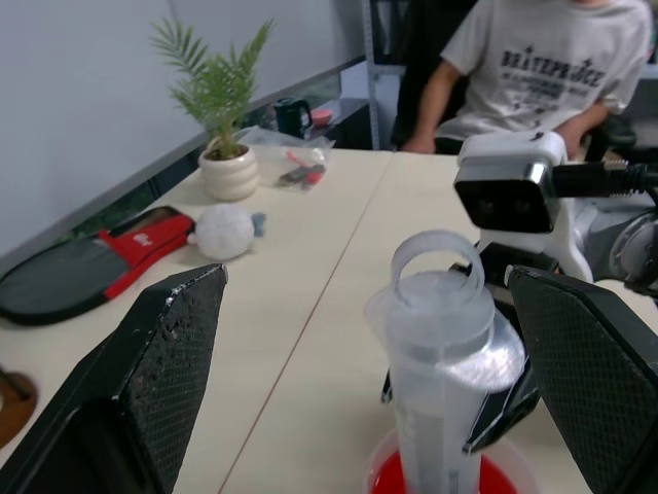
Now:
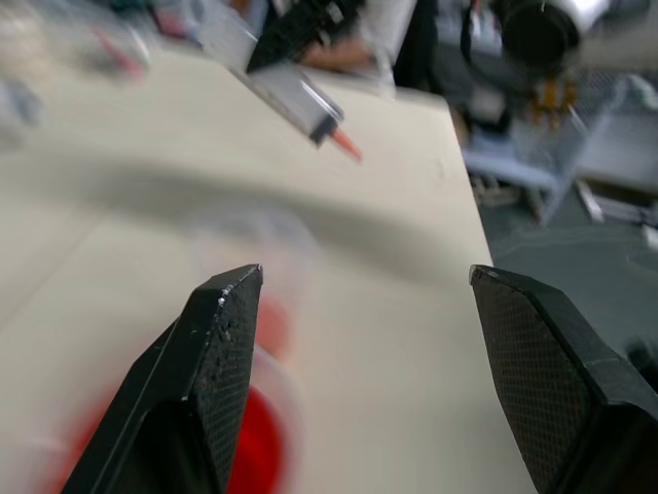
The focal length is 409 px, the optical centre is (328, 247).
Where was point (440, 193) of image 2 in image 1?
hidden
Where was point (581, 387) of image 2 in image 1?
on the gripper
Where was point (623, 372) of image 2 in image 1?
on the gripper
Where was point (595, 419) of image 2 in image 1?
on the gripper
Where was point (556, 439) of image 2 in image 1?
on the gripper
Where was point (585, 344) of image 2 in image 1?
on the gripper
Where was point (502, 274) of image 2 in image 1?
on the gripper
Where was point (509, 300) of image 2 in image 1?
on the gripper
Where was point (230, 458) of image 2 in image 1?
on the gripper
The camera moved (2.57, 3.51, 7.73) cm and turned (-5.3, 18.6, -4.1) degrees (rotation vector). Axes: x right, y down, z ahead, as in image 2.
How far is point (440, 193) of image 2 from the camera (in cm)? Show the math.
Match in image 1: hidden, so can't triangulate
Depth by eye: about 54.4 cm
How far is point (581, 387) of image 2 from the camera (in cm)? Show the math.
Match in image 1: it moves with the camera, so can't triangulate
Depth by eye: about 6.0 cm
